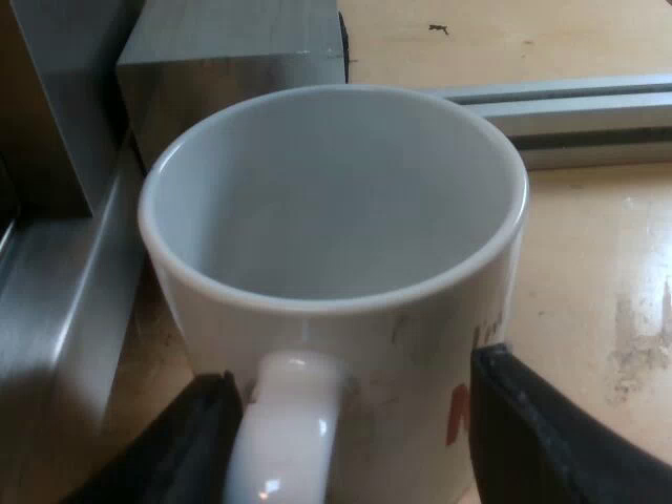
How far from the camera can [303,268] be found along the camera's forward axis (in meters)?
0.19

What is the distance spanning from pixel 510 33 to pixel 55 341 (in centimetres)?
35.2

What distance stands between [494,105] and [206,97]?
0.12 meters

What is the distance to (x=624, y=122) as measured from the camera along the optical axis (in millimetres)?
280

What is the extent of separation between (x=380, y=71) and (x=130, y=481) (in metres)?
0.34

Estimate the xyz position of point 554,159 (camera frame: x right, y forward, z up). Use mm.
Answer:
(94, 291, 47)

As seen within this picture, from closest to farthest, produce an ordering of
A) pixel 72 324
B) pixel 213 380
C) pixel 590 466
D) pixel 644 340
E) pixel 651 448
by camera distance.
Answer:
pixel 590 466 < pixel 213 380 < pixel 72 324 < pixel 651 448 < pixel 644 340

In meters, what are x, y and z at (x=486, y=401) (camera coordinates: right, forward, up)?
(0.026, 0.118, -0.025)

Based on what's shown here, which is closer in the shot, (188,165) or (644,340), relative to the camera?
(188,165)

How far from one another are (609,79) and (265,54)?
0.17 metres

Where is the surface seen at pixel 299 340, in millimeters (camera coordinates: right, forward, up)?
(-8, 111, -13)

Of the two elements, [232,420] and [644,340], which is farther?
[644,340]

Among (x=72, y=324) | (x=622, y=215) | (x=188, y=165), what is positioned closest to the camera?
(x=188, y=165)

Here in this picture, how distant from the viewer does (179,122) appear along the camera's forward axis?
22.9cm

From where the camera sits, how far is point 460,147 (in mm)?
157

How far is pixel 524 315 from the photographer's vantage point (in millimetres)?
233

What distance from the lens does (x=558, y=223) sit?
0.27 metres

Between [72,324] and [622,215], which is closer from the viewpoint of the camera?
[72,324]

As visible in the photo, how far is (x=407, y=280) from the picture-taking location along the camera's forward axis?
18.7 cm

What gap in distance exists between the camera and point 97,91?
208mm

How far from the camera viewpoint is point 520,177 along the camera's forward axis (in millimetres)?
138

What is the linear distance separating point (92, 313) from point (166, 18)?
12.3cm

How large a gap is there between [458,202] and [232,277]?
0.06 metres
